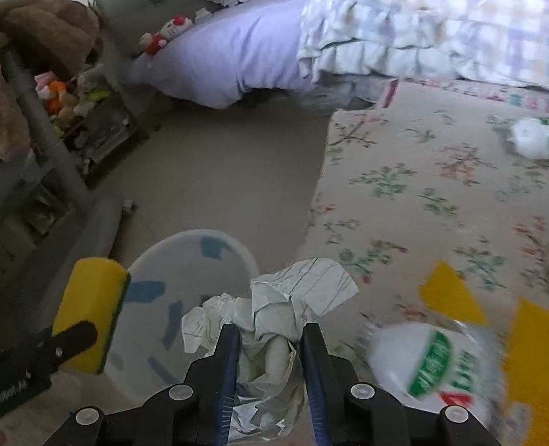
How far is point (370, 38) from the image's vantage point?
1.169ft

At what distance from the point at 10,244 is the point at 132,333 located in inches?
56.12

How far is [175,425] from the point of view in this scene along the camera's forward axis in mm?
61

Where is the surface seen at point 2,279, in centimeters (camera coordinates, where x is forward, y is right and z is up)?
(113.0, -138.9, -24.6)

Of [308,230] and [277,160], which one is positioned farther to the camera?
[277,160]

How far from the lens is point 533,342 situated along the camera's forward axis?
9.8cm

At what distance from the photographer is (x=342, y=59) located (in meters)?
0.420

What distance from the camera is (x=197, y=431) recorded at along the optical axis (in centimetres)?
6.1

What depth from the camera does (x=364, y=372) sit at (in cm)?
16.2

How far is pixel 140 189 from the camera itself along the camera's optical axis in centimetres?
114.9

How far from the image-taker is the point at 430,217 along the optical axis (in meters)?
0.214

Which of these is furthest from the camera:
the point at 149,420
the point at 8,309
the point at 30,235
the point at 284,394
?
the point at 30,235

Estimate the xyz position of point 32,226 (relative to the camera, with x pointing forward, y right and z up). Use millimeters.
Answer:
(1274, -1258, 17)

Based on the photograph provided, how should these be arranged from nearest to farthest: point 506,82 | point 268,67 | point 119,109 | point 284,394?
point 284,394 → point 506,82 → point 268,67 → point 119,109

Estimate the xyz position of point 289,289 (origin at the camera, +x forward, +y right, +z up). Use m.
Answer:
(0.126, 0.006, -0.027)

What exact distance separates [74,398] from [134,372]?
0.372m

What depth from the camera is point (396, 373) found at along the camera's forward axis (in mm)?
134

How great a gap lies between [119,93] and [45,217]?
735 mm

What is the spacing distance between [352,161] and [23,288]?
1.231 m

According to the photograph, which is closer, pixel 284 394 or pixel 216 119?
pixel 284 394

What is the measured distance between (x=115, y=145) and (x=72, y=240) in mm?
732

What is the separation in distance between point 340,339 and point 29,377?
0.598 feet

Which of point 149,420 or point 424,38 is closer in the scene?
point 149,420
